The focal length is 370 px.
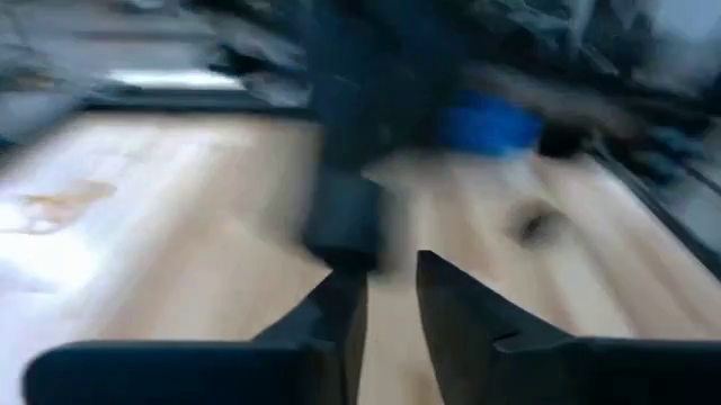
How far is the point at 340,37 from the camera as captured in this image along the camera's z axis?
12.2cm

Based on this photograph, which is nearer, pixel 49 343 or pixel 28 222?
pixel 49 343

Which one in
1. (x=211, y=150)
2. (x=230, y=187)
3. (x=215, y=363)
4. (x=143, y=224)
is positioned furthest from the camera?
(x=211, y=150)

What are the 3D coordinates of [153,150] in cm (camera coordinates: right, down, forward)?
(-26.8, -7.1, 46.4)

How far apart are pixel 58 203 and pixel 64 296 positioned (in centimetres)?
14.6

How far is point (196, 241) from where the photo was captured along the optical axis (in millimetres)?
331

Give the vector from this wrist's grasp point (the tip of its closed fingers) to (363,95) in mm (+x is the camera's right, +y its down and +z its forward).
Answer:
(-10, -57, 14)

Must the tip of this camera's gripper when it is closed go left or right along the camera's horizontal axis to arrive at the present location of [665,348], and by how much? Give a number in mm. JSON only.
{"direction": "right", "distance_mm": 19}

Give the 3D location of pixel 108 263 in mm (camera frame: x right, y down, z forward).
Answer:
(-217, 49, 309)

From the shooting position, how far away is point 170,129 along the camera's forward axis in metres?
0.512

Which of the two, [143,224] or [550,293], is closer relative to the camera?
[550,293]

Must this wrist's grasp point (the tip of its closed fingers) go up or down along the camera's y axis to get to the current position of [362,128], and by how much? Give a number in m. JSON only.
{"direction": "up", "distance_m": 0.045}

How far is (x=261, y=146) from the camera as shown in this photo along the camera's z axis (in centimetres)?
47.5

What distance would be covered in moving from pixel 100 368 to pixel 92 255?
0.352 metres

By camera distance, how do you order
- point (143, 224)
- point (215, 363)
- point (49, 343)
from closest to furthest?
point (215, 363)
point (49, 343)
point (143, 224)

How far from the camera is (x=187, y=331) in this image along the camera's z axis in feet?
0.846

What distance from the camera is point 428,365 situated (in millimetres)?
239

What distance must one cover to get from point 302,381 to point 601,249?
0.365 metres

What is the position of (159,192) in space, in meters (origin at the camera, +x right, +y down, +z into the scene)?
(-0.219, -0.014, 0.390)

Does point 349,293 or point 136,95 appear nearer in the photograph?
point 349,293

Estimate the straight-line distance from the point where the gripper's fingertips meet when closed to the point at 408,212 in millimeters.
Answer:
262

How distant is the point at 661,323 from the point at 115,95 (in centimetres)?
72.6

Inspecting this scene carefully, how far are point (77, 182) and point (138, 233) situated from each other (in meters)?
0.137

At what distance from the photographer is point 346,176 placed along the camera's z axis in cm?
11.6

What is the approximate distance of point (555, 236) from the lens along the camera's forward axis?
34.0cm

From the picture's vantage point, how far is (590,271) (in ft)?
1.002
